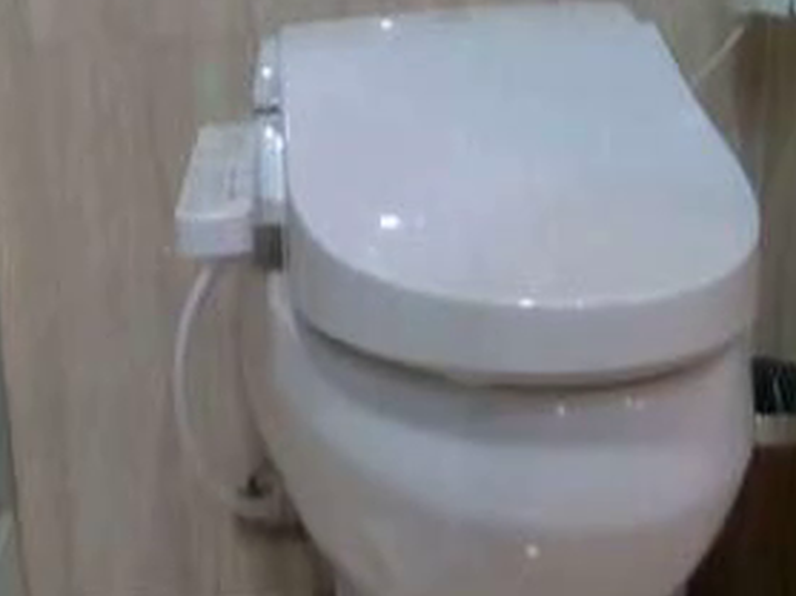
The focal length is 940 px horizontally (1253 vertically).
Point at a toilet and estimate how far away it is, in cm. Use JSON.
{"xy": [499, 290], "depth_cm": 59.5}
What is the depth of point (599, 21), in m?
0.937
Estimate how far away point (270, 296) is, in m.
0.796
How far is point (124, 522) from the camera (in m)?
1.343
